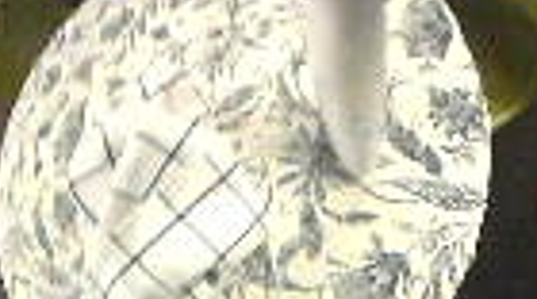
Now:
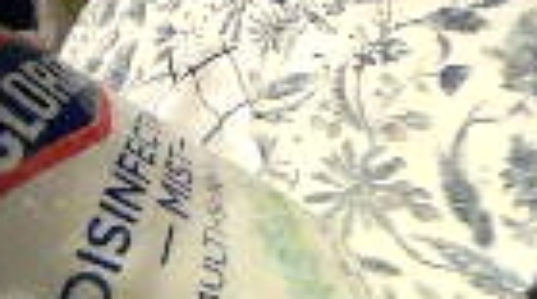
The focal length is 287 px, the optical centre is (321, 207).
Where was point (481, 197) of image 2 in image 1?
[420, 137]
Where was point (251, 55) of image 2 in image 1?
[200, 83]
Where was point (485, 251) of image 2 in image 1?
[439, 177]
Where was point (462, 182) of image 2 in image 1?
[401, 131]
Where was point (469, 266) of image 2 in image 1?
[432, 193]
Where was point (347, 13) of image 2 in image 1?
[274, 33]
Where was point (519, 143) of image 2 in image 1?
[435, 91]
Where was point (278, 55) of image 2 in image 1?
[224, 77]
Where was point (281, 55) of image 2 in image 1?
[227, 76]
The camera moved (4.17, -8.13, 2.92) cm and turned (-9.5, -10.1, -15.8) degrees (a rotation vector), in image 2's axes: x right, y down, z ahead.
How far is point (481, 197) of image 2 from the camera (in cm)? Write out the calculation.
In image 1: (420, 137)
Lens distortion: too large to triangulate
Depth by eye ≈ 25.7 cm
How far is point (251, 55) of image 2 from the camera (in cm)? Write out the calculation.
In image 1: (200, 83)
Lens distortion: too large to triangulate
Depth by eye ≈ 32.5 cm
